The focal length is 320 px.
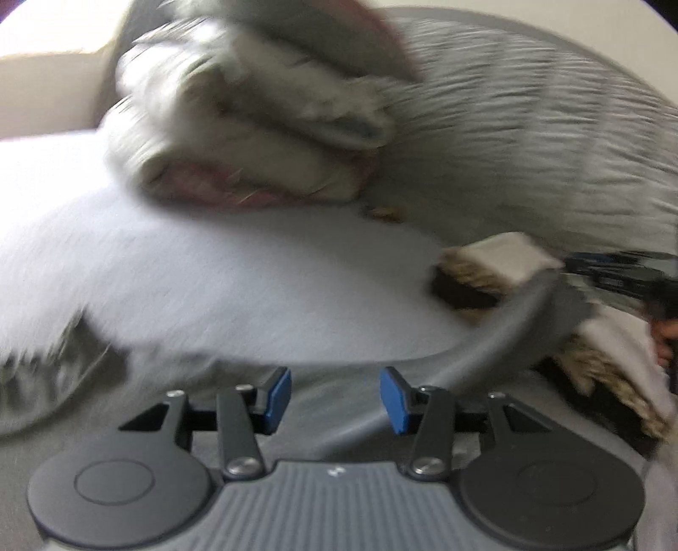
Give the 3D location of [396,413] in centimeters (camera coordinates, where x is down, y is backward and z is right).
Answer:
(4.2, -10.9, 2.2)

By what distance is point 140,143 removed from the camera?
39.5 cm

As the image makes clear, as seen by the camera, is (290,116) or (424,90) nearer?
(290,116)

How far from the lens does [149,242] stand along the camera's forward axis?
0.974ft

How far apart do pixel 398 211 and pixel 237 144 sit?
39.5 centimetres

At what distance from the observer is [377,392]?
220mm

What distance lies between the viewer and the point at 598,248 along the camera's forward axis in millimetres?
436

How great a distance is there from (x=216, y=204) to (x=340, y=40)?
1.077 ft

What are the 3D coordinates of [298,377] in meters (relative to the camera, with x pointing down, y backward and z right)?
(0.054, -0.210, -0.026)

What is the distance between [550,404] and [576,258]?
0.170 m

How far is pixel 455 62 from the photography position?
0.586 meters

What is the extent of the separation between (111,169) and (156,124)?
174mm

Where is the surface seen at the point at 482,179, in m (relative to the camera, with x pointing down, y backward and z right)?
(-0.248, -0.579, 0.304)

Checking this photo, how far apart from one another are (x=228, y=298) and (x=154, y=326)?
0.073 metres

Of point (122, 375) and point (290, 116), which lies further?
point (290, 116)

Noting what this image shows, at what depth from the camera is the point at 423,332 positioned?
1.029ft

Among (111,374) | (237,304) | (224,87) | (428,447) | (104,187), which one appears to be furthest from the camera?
(104,187)

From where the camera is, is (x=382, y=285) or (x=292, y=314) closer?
(x=292, y=314)

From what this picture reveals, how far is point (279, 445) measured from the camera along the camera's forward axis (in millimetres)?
160

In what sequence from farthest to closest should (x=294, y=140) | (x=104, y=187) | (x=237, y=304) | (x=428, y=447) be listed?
(x=294, y=140) → (x=104, y=187) → (x=237, y=304) → (x=428, y=447)

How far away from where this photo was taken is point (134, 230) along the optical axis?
12.09 inches

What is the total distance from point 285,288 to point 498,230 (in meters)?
0.475

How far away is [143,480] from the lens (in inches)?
1.95
